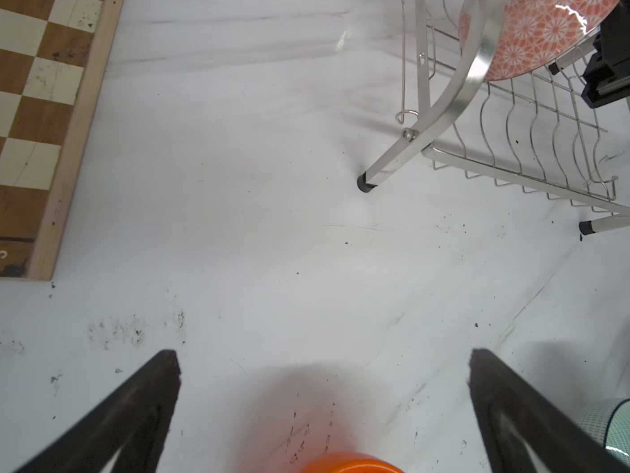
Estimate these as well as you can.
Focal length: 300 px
**Does the brown-and-cream chessboard near (12, 4) lie on the left-hand or right-hand side of the gripper?**
Left

**how far do I still have to push forward to be even with the brown-and-cream chessboard near (12, 4)**
15.4 centimeters

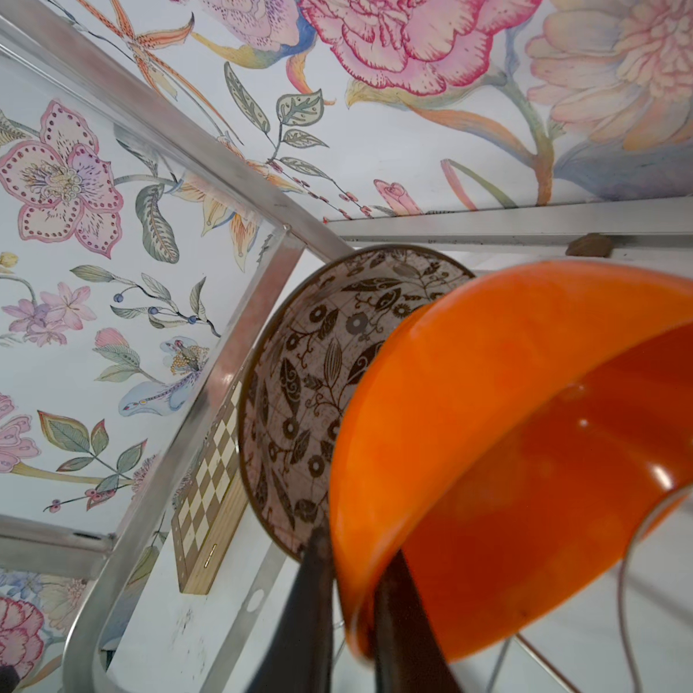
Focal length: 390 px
**Does the dark patterned bowl near (327, 330) lie on the left-hand or right-hand side of the gripper?**
Left

**how far do I still have to push forward to be even with the dark patterned bowl near (327, 330)**
9.9 centimeters

